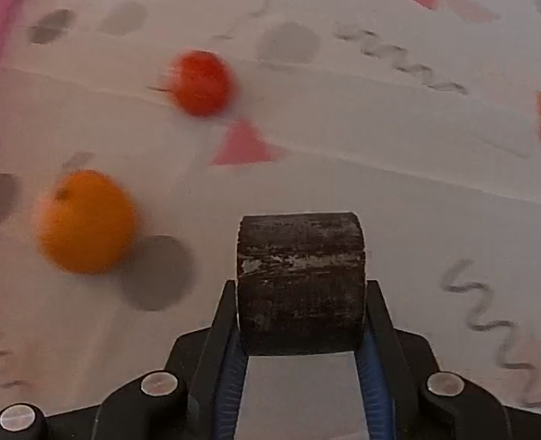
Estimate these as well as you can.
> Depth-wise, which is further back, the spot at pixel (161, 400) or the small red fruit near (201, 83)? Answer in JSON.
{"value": "small red fruit near (201, 83)"}
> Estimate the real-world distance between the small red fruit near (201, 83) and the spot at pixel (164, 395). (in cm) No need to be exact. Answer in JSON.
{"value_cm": 15}
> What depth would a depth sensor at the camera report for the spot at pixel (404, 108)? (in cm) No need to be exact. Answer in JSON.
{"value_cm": 19}
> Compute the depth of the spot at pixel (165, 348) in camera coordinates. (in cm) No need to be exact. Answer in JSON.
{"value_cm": 17}
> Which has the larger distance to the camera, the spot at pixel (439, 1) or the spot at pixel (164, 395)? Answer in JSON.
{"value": "spot at pixel (439, 1)"}
